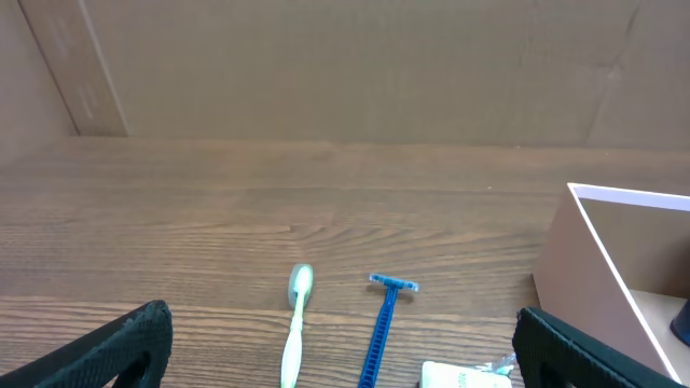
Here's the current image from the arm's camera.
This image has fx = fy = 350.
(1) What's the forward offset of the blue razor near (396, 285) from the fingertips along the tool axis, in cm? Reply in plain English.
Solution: Depth-wise, along the approach, the blue razor near (396, 285) lies in front of the fingers by 17.2 cm.
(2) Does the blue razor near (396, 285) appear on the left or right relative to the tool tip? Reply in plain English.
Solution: To line up with the blue razor near (396, 285), the gripper must shift right.
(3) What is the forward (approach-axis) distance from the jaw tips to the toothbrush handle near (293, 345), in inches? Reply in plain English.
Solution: In the gripper's forward direction, the gap from the tips to the toothbrush handle near (293, 345) measures 4.4 in.
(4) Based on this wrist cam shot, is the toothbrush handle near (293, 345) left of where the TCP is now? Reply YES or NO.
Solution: YES
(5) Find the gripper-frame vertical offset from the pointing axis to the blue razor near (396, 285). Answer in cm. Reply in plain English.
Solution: In the tool frame, the vertical correction needed to align with the blue razor near (396, 285) is 13.5 cm down.
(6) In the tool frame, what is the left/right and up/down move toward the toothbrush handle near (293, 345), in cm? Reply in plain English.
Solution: In the gripper's own frame, pointing the fingers straight at the toothbrush handle near (293, 345) calls for a shift of 3.8 cm left and 14.0 cm down.
